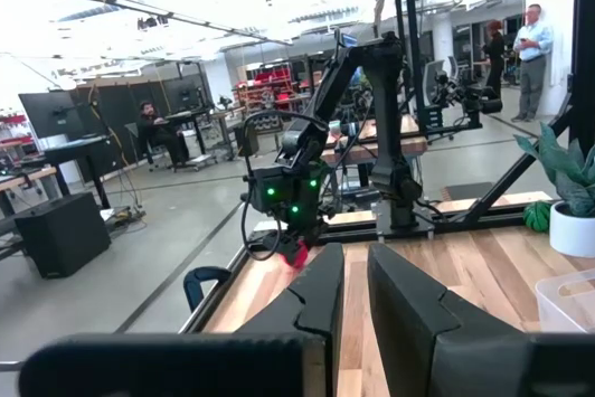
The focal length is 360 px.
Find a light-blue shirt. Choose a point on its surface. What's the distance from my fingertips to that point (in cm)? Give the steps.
Where the fingertips would meet: pixel (361, 262), depth ≈ 11.0 cm
Light-blue shirt: pixel (535, 32), depth ≈ 405.5 cm
Ahead = object depth - fingertip depth = 405.5 - 11.0 = 394.5 cm
Right of the fingertips ≈ 233.2 cm
Down from the fingertips ≈ -190.1 cm
Total distance = √(ahead² + right² + down²) = √(394.5² + 233.2² + (-190.1)²) = 496.1 cm
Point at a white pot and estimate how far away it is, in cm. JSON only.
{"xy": [583, 236], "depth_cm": 59.7}
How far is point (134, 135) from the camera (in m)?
4.90
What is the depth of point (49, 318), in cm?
237.2
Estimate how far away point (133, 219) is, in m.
3.86
